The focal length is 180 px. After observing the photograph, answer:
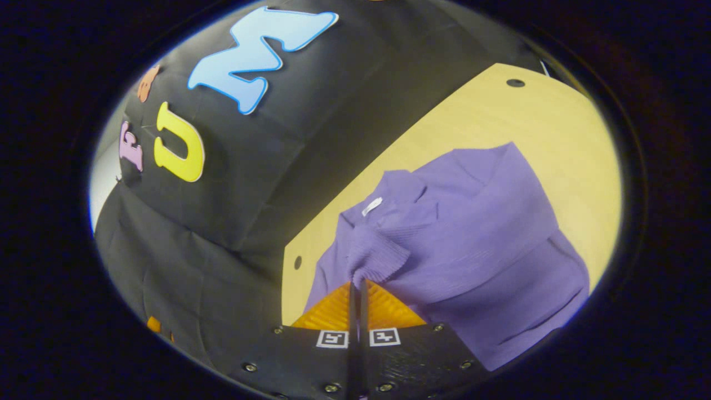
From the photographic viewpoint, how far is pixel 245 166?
0.444 metres

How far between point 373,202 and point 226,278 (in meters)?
1.008

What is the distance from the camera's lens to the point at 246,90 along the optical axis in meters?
0.263

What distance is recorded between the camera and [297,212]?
0.613 m

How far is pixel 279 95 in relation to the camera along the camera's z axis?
30.0 centimetres

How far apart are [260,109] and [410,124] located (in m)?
0.381

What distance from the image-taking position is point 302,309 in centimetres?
42.0

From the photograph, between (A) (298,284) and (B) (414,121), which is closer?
(B) (414,121)

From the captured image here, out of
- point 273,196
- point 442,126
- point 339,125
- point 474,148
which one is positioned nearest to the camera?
point 474,148

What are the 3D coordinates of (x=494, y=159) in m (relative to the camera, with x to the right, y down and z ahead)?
(0.203, -0.076, 0.197)

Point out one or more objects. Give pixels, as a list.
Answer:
- purple long-sleeved garment (472, 239)
- light wooden table (533, 122)

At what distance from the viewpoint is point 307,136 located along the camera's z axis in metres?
0.403

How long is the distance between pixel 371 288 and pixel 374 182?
0.355m

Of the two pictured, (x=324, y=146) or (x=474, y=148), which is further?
(x=324, y=146)

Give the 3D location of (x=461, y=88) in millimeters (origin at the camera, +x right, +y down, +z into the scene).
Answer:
(294, -369, 331)

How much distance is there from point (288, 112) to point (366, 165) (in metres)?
0.269

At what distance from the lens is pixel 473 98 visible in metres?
0.290

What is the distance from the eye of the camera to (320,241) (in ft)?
1.705
